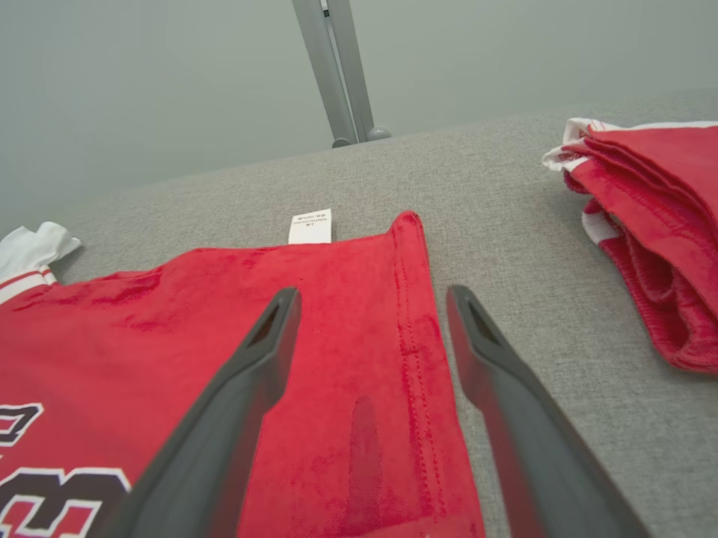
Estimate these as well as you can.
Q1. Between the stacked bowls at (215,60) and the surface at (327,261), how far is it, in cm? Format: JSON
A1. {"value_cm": null}

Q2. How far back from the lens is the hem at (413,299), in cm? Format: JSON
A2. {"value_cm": 18.0}

